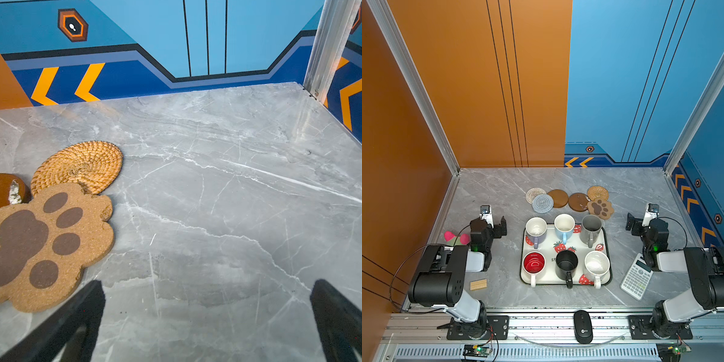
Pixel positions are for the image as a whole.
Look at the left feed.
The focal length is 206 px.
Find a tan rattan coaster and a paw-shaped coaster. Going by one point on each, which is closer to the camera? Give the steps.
Tan rattan coaster: pixel (79, 167), depth: about 26.5 cm
Paw-shaped coaster: pixel (32, 246), depth: about 18.9 cm
Compare the depths: 18.9 < 26.5
Closer to the camera: paw-shaped coaster
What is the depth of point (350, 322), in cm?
7.0
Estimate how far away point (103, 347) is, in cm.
14.7
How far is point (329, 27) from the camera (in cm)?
38.2
